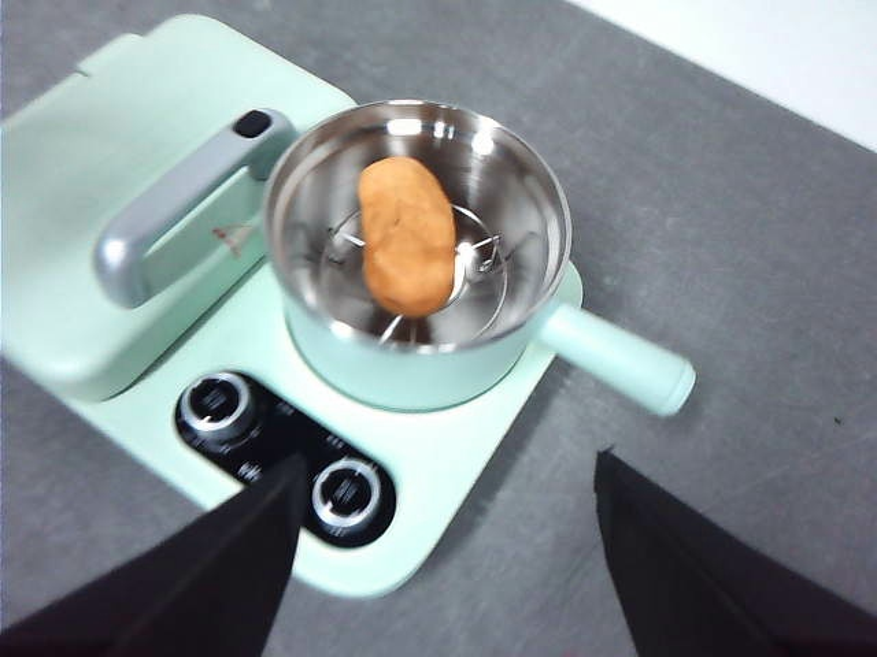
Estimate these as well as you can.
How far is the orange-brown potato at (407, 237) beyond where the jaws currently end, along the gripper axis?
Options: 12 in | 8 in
8 in

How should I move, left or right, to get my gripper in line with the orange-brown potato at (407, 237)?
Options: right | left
left

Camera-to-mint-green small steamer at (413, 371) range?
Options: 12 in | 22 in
12 in

